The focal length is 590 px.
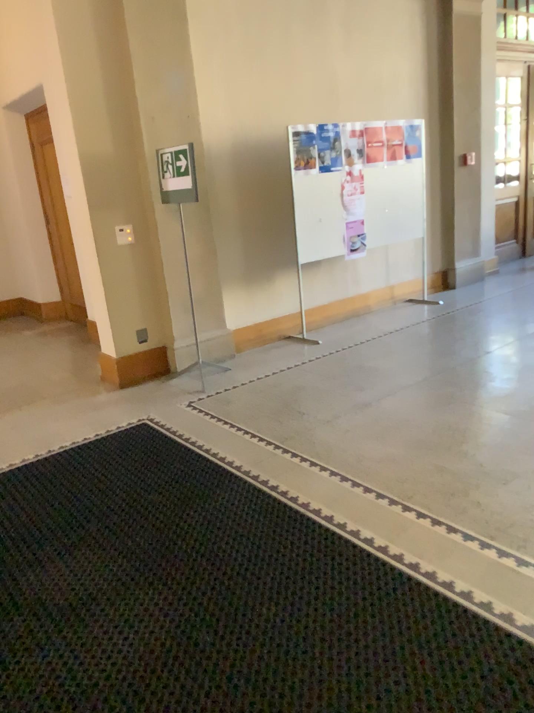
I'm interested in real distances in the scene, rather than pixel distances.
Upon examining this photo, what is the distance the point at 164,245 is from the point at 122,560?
2.83 m

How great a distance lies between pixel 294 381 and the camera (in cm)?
454

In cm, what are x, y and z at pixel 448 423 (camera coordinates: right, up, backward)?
(110, -45, -356)

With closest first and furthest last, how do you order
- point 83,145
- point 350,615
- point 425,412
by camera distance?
point 350,615, point 425,412, point 83,145

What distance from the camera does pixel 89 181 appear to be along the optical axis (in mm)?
4422

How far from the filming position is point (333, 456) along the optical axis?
3316 mm

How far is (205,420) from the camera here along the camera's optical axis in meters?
4.00

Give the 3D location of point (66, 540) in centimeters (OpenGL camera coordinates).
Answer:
(-93, -89, -276)

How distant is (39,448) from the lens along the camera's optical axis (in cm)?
379

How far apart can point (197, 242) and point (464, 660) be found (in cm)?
382

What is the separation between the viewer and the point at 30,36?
15.1ft

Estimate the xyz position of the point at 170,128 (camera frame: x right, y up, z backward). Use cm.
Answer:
(-76, 173, -464)

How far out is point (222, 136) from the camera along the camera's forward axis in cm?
496

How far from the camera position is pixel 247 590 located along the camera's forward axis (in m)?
2.31

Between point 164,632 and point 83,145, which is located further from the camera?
point 83,145

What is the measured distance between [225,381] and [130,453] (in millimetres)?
1250

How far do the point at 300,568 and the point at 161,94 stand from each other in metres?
3.69

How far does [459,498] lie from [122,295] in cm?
308

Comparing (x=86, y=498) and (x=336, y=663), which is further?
(x=86, y=498)

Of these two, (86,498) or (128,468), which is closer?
(86,498)

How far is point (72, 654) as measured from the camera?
207 cm

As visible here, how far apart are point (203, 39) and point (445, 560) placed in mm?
4322

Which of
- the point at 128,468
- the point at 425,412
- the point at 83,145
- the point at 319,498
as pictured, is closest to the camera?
the point at 319,498
